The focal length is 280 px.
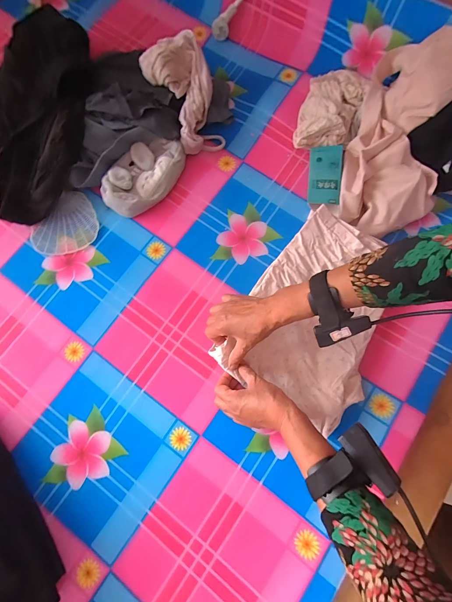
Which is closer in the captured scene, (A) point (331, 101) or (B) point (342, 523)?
(B) point (342, 523)

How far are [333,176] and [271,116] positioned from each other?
195mm

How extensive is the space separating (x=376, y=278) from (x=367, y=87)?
1.577 feet

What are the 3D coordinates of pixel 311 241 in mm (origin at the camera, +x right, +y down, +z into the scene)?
(158, -111, 509)

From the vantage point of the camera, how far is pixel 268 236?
54.4cm

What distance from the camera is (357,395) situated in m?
0.456

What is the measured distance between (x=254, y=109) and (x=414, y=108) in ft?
0.982

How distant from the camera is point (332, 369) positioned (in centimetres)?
46.6

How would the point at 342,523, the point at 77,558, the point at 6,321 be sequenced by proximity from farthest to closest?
the point at 6,321, the point at 77,558, the point at 342,523

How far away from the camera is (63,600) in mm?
413

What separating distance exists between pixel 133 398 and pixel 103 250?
288 millimetres

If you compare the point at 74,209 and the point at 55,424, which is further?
the point at 74,209

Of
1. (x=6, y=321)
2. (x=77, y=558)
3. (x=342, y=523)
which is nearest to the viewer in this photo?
(x=342, y=523)

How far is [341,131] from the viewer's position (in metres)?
0.537

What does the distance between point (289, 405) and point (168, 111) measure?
22.99 inches

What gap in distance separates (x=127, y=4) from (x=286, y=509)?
43.10 inches

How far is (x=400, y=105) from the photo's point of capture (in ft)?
1.660

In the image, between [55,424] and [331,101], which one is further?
[331,101]

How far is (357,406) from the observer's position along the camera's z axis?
1.523 ft

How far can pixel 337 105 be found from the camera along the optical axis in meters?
0.549

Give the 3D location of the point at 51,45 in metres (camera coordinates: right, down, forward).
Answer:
(-0.339, -0.495, 0.534)

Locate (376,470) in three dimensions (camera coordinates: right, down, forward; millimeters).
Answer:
(164, 184, 299)

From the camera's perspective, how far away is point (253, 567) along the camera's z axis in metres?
0.419
